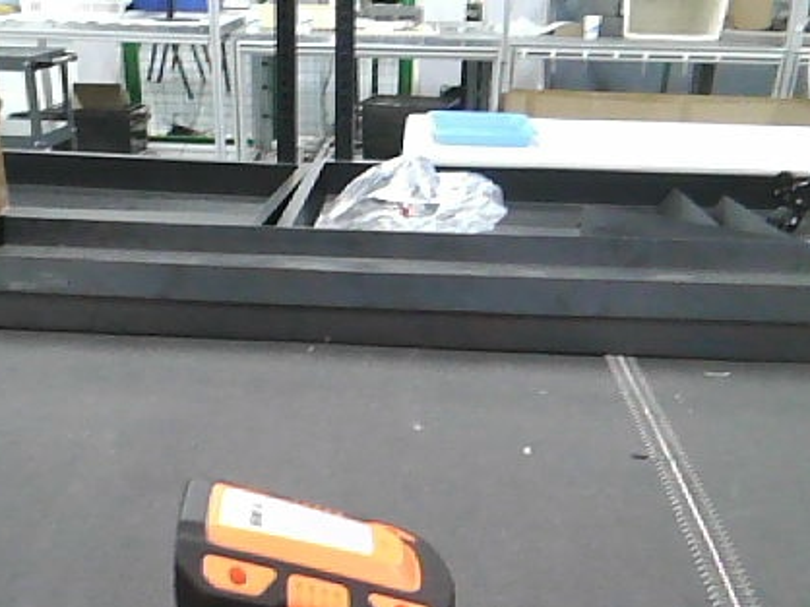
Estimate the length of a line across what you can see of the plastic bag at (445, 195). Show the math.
Real size: about 28.4 cm
Edges: (342, 192), (503, 197)
Size in the image = sqrt((503 - 342)^2 + (197 - 192)^2) = 161 px
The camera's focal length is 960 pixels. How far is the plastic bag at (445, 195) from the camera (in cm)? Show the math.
Depth = focal length * real size / size in the image = 960 * 28.4 / 161 = 169.3 cm
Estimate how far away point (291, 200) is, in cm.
163.0
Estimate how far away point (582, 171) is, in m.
1.86
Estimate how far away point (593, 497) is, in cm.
70.1
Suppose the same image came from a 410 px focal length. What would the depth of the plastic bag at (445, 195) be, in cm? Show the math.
Depth = focal length * real size / size in the image = 410 * 28.4 / 161 = 72.3 cm
